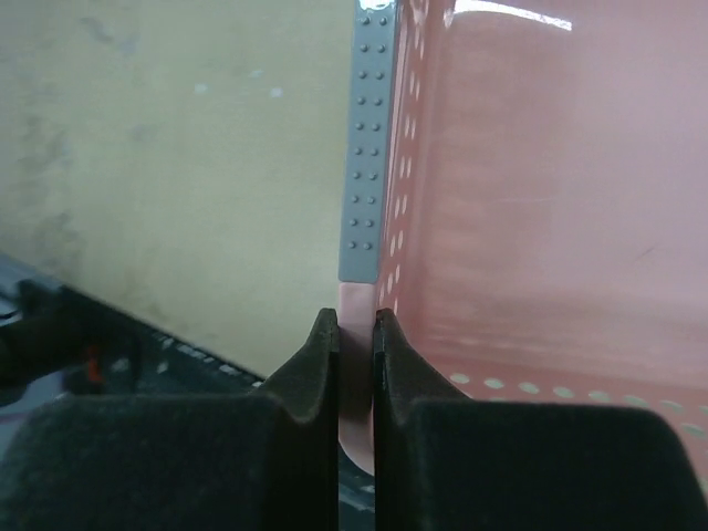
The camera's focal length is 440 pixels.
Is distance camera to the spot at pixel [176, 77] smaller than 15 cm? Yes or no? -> No.
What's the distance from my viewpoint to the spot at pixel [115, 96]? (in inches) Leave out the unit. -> 14.8
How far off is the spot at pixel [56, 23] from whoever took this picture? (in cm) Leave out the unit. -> 38.5
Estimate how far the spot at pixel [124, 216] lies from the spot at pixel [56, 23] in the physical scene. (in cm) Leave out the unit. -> 17.9
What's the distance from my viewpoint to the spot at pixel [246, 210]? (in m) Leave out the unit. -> 0.341
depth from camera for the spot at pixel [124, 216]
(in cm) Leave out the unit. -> 40.7
